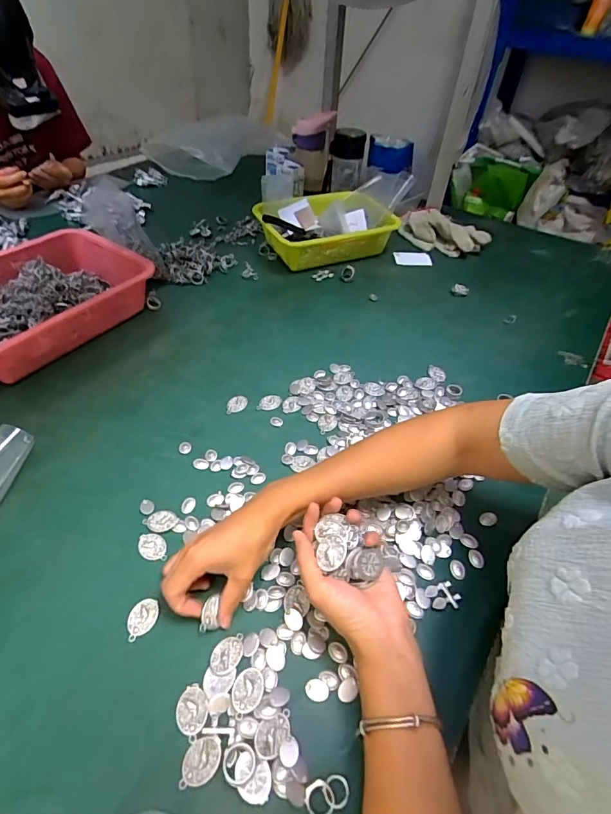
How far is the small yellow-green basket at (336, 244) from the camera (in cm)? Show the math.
Edge pixels: (265, 239), (400, 219)
Physical size ≈ 28.4 cm
Size in the image = √((400 − 265)² + (239 − 219)²) = 136 px
Focal length ≈ 420 px
Depth = focal length × physical size / size in the image = 420 × 28.4 / 136 = 87.7 cm
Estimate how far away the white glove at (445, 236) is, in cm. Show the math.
Edge pixels: (402, 217), (480, 251)
Physical size ≈ 18.8 cm
Size in the image = √((480 − 402)² + (251 − 217)²) = 85 px
Depth = focal length × physical size / size in the image = 420 × 18.8 / 85 = 92.9 cm
